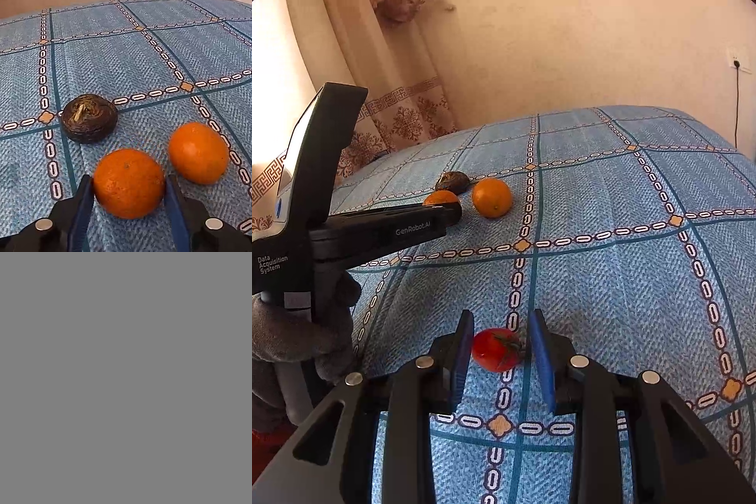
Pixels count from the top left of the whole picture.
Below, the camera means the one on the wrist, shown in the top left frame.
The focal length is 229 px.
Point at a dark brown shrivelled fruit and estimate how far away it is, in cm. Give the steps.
Pixel: (90, 119)
Endpoints: (63, 110), (115, 127)
Apparent size = √((115 - 63)² + (127 - 110)²) = 55 px
Physical size ≈ 3.9 cm
Depth = focal length × physical size / apparent size = 229 × 3.9 / 55 = 16.2 cm
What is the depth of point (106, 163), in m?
0.117
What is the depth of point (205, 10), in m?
0.341
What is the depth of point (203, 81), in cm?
21.1
